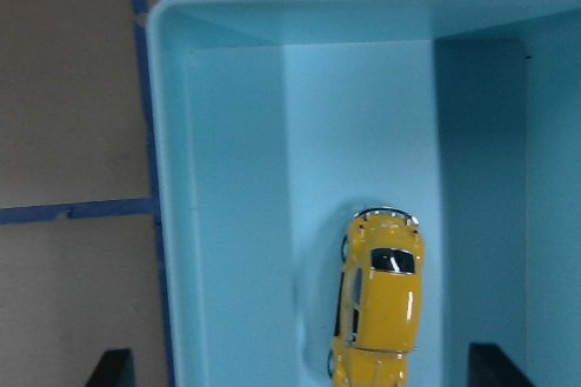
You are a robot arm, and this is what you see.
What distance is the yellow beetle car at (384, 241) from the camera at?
32.6 centimeters
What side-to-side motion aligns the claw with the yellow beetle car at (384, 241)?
right 6.3 centimeters
